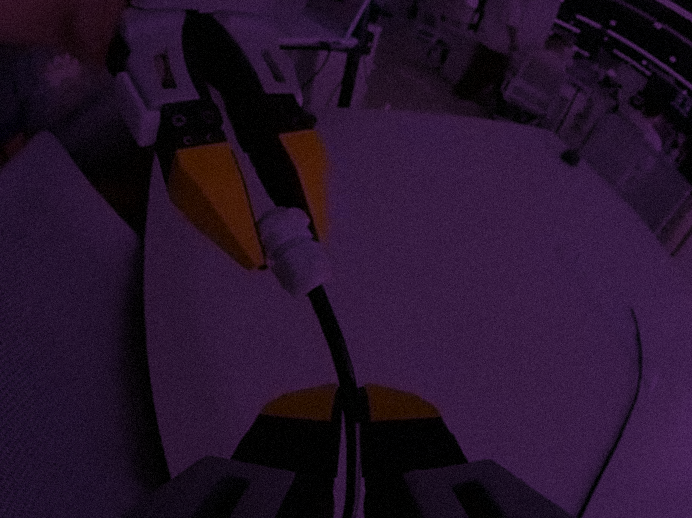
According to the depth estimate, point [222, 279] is 29.9 cm from the camera.
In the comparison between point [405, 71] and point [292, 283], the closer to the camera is point [292, 283].
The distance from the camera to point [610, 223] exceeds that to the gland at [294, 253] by 46.5 cm.
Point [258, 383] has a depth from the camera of 24.4 cm.
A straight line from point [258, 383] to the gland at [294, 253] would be 17.9 cm long.
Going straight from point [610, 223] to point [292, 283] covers 80.9 cm.
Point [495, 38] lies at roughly 251.4 cm from the camera.
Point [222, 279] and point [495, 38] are 364.5 cm apart.
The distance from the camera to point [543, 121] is 261.2 cm.
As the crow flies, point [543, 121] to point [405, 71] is 182.9 cm.
